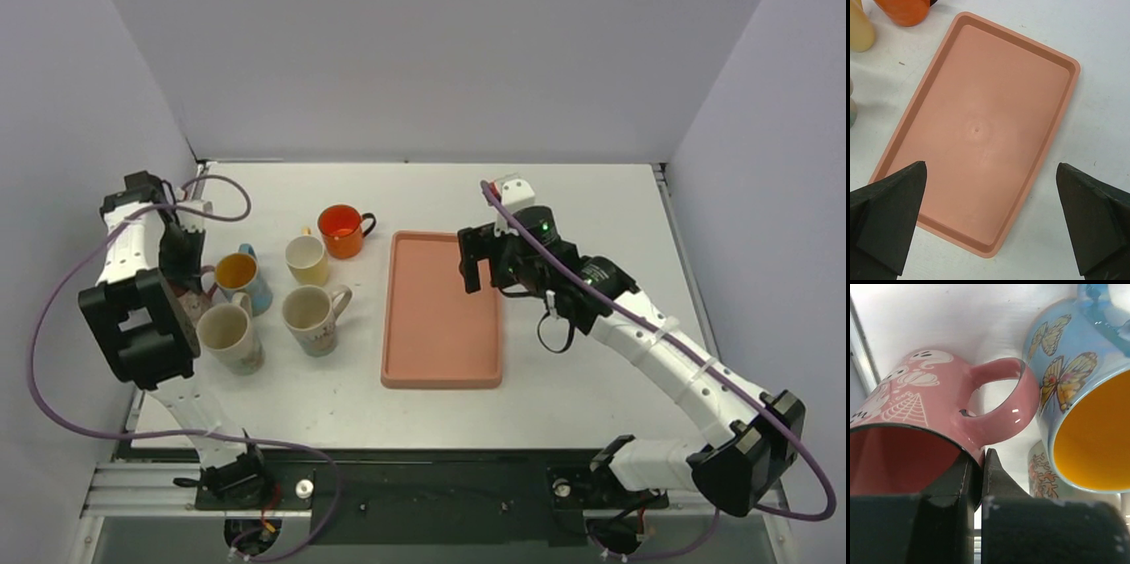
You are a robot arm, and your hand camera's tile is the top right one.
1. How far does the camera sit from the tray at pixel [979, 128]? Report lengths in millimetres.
378 millimeters
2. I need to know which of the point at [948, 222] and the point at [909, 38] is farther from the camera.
the point at [909, 38]
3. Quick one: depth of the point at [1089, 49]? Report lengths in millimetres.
391 millimeters
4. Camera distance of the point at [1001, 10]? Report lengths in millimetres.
414 millimeters
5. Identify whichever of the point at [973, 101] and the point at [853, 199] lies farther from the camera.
the point at [973, 101]
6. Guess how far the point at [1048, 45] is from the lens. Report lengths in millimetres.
399 millimeters
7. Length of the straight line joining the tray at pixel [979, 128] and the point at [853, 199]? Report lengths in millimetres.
298 millimeters
